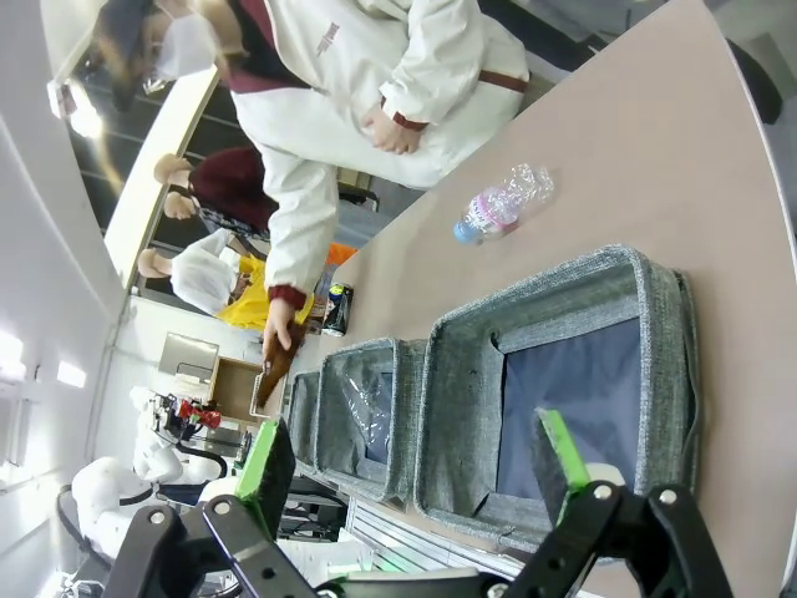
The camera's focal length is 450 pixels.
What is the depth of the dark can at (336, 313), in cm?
115.1
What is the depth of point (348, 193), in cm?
244.4
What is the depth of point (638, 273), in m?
0.275
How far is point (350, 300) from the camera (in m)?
1.135
